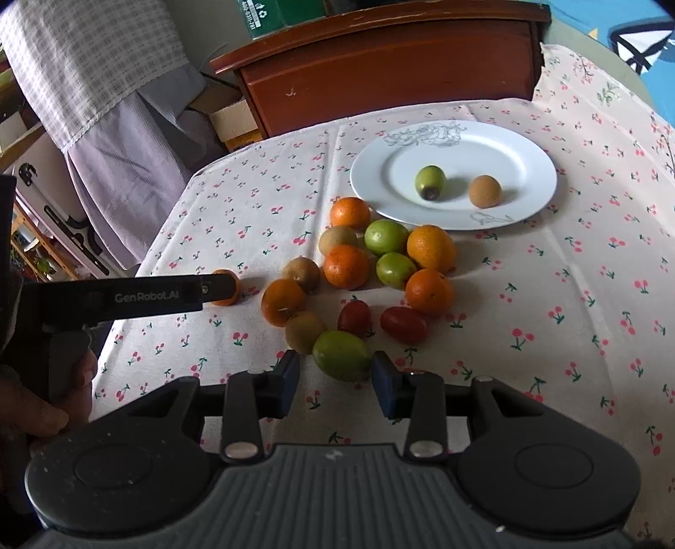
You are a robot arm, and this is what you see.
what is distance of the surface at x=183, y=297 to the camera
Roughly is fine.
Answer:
157 mm
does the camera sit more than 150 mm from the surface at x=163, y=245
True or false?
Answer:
True
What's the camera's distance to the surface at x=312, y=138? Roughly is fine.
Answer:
419 mm
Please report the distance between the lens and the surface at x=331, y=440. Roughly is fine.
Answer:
156 mm
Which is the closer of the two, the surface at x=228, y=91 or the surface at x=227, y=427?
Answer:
The surface at x=227, y=427
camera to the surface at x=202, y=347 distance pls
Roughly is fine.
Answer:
227 mm
